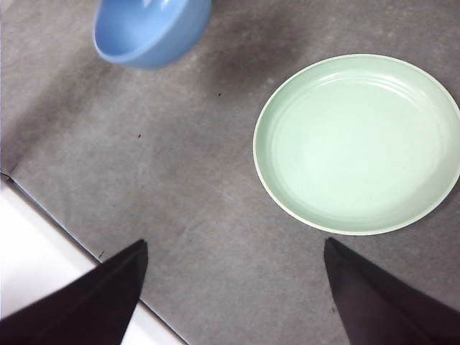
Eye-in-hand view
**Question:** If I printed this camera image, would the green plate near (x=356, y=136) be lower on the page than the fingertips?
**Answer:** No.

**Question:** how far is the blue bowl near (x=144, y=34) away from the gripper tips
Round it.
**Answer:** 32 cm.

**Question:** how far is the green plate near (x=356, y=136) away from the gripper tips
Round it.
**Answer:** 27 cm.

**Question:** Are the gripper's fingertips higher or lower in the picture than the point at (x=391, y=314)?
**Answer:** Higher.

